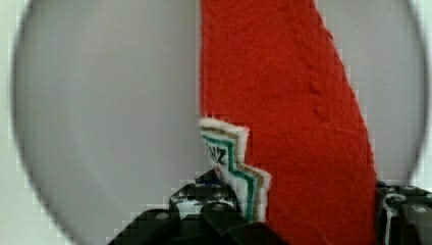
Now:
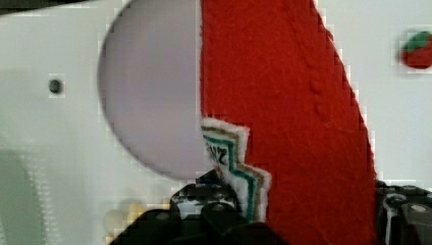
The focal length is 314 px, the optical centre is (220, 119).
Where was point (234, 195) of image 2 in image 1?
on the gripper
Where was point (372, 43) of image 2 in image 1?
out of view
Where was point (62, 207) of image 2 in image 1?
out of view
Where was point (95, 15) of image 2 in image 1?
out of view
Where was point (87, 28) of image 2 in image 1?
out of view
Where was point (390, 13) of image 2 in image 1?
out of view
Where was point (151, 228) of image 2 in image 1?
on the gripper
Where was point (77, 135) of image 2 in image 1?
out of view
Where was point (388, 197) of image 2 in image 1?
on the gripper
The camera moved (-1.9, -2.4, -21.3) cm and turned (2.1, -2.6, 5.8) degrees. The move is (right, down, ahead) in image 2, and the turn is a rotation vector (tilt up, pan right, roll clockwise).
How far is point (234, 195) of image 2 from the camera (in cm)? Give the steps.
Same point in image 1: it moves with the camera, so can't triangulate
Depth by eye ≈ 12.0 cm
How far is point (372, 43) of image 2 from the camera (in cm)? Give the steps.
Same point in image 1: out of view, so can't triangulate
Depth by eye ≈ 40.4 cm
